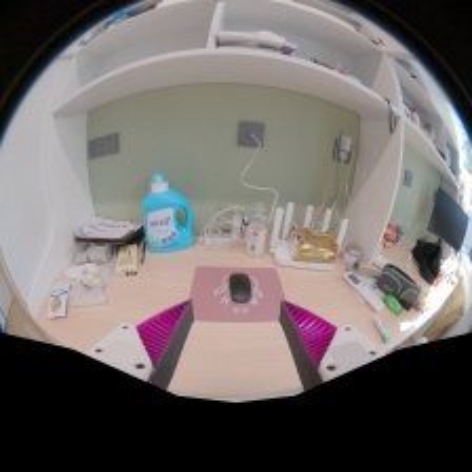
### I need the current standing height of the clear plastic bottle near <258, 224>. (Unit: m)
Around 0.178 meters

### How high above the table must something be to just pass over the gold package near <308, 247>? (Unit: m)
Around 0.111 meters

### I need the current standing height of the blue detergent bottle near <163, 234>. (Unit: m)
Around 0.260 meters

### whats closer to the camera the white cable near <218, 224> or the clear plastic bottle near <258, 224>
The clear plastic bottle

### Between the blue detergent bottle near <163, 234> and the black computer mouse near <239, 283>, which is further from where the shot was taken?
The blue detergent bottle

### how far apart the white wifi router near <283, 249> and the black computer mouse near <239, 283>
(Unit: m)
Around 0.229 meters

